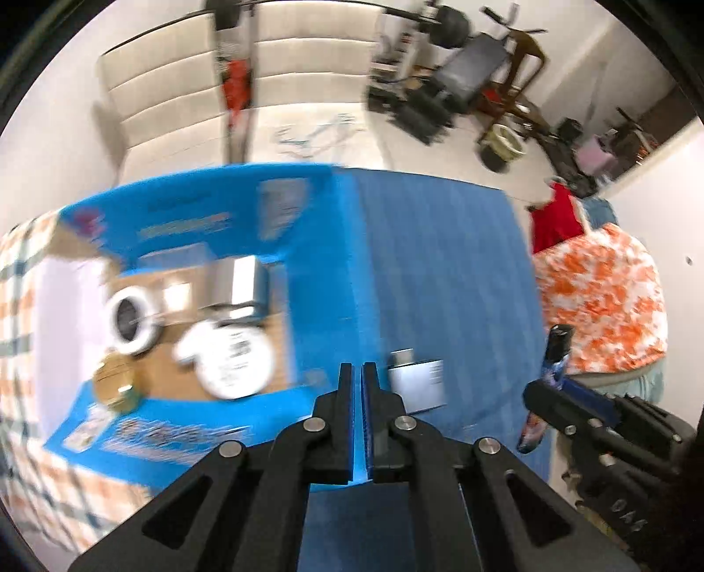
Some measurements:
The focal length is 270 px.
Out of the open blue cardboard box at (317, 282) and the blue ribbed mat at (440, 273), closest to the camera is the open blue cardboard box.
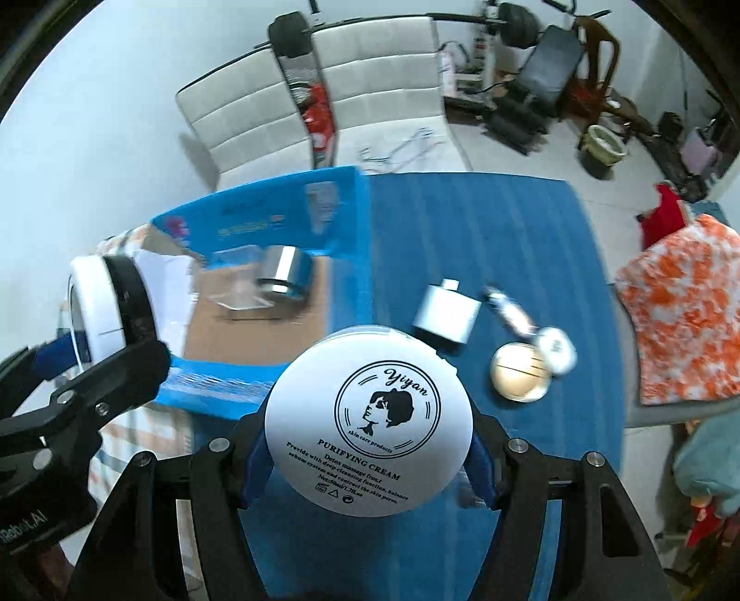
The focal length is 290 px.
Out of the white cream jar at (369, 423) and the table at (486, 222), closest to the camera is the white cream jar.
